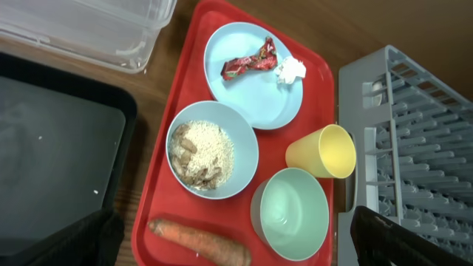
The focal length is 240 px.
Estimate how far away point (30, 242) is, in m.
0.222
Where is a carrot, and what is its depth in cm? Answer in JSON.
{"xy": [222, 250], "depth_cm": 27.6}
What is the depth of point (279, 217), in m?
0.357
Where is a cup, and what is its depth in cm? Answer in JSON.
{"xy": [312, 155], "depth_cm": 32.6}
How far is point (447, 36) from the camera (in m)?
0.610
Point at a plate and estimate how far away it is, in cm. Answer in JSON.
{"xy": [267, 100], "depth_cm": 40.1}
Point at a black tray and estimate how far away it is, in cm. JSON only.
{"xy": [68, 114], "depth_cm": 26.2}
